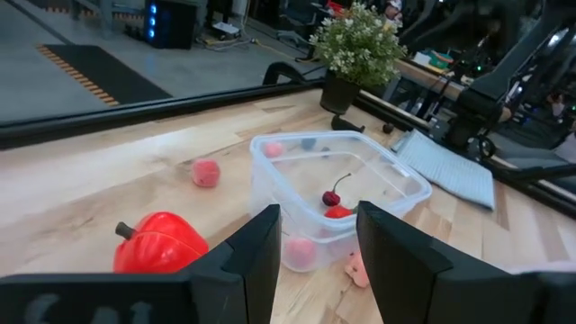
1. If a background remover erased everything farther away than the nearer of the red pepper @ 163,246 and the pink berry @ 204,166, would the red pepper @ 163,246 be erased?
No.
2. Going from the top of the image toward the bottom, which do you get to later: the pink berry or the red pepper @ 163,246?
The red pepper.
3. Sweeping sideways from the photo's centre, which direction gets you to the edge without ever passing the red pepper @ 163,246, right or left?
Right.
